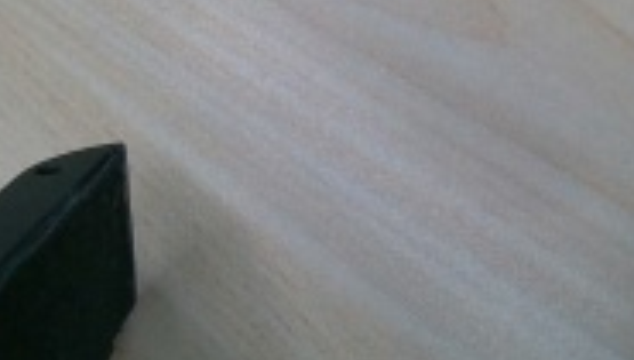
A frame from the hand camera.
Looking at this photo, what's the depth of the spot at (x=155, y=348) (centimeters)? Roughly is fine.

10

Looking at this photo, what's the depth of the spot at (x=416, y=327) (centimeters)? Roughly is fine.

10

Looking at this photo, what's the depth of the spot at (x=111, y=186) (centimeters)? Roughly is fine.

8

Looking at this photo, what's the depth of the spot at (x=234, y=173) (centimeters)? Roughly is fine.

11

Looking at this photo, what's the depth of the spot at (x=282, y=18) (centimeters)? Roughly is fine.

12

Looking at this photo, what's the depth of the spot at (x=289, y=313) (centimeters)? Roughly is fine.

10

